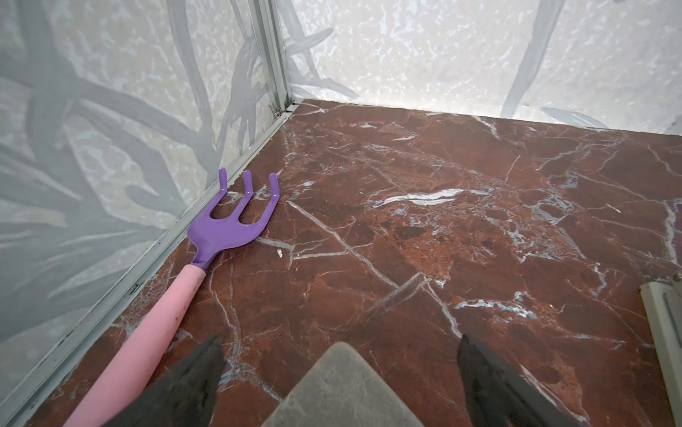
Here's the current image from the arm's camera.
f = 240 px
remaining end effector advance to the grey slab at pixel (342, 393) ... 7 mm
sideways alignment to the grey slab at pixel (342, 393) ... 2 mm to the right
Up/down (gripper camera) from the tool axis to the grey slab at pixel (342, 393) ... down
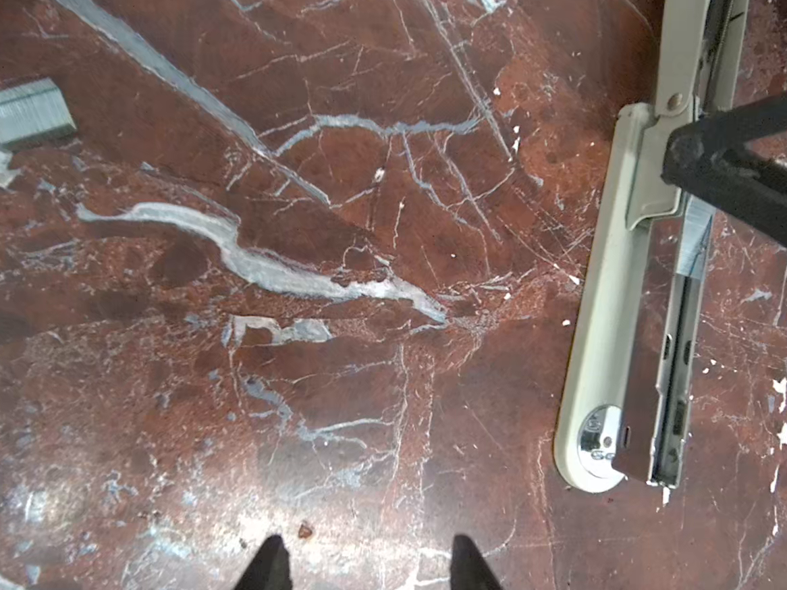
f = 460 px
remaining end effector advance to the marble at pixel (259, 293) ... 78 mm
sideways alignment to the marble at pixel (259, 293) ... 35 mm to the left
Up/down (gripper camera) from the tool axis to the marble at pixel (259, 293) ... up
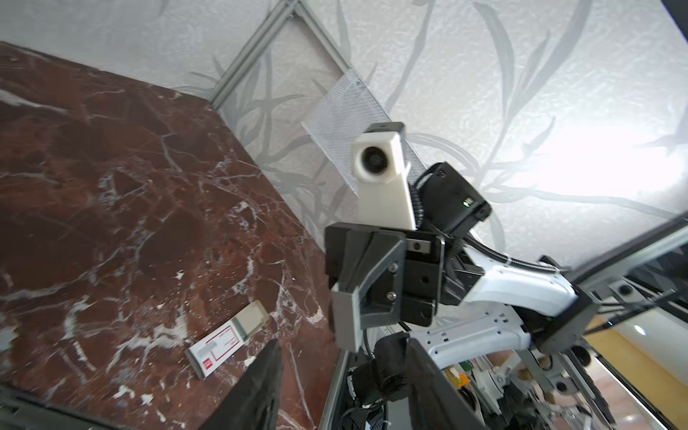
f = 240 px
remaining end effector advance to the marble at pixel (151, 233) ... 245 mm
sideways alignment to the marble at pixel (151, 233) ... 275 mm to the left
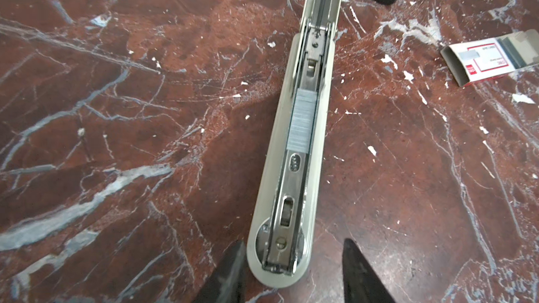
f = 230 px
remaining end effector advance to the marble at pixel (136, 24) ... 121 mm
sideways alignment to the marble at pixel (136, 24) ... 114 mm to the left
